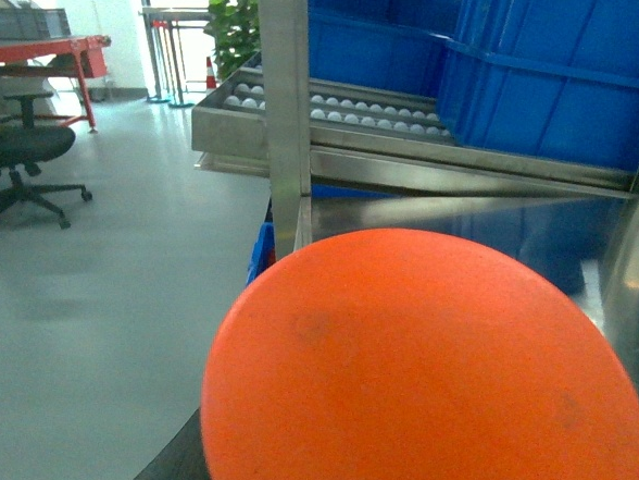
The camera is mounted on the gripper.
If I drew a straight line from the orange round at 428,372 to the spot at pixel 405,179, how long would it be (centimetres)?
68.4
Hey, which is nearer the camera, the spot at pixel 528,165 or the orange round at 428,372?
orange round at 428,372
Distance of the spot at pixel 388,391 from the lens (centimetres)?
6.0
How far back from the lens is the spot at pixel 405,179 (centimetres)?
72.2
